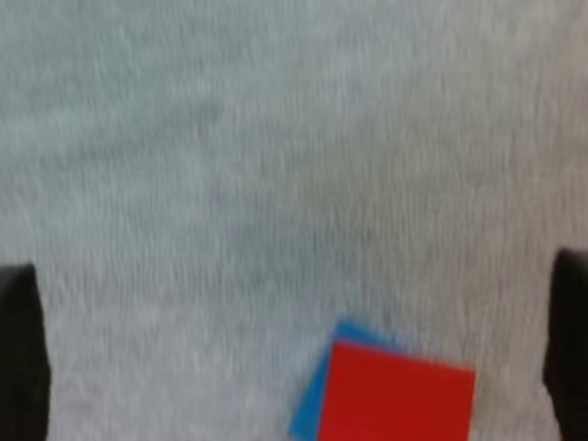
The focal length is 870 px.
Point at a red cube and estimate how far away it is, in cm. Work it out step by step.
Pixel: (394, 417)
Endpoints: (325, 402), (469, 421)
Size in the image = sqrt((469 - 325)^2 + (421 - 402)^2) = 145 px
True size ≈ 3.8 cm
Depth = focal length * true size / size in the image = 870 * 3.8 / 145 = 22.8 cm
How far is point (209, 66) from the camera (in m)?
0.345
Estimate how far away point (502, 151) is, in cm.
32.9
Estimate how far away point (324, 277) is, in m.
0.321
